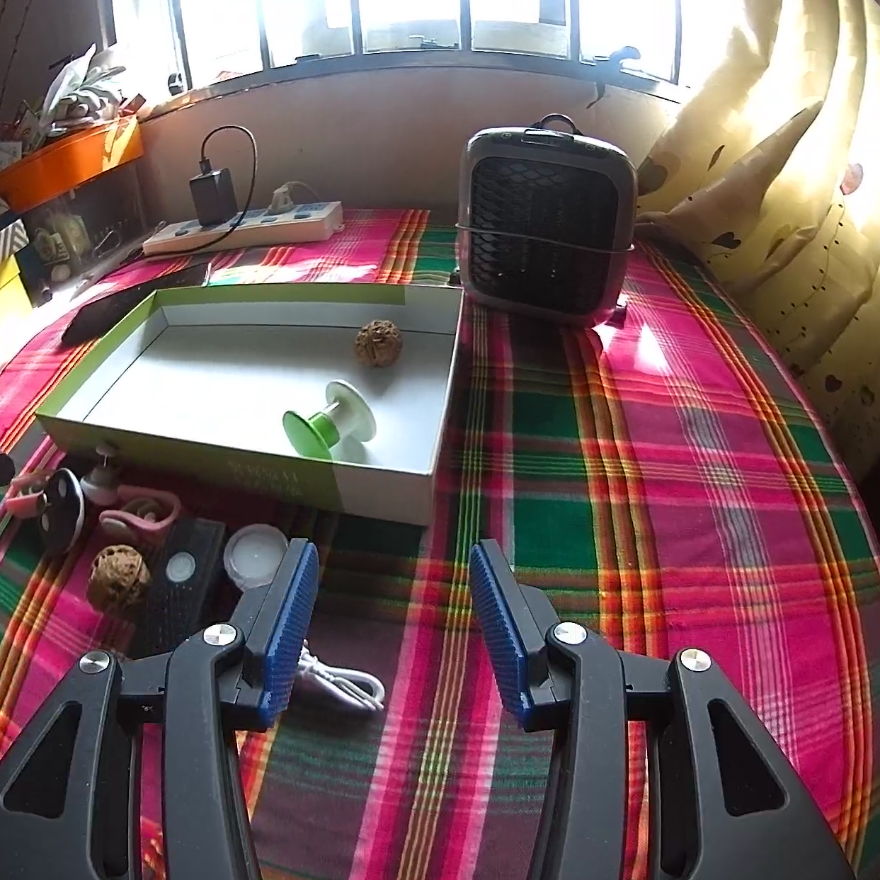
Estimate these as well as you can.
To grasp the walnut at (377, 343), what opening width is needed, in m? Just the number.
0.028
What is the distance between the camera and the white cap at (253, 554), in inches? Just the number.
6.2
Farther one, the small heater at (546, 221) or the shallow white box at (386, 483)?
small heater
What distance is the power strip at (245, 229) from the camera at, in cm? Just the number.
43.0
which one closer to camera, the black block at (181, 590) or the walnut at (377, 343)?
black block
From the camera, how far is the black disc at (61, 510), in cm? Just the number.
17.2
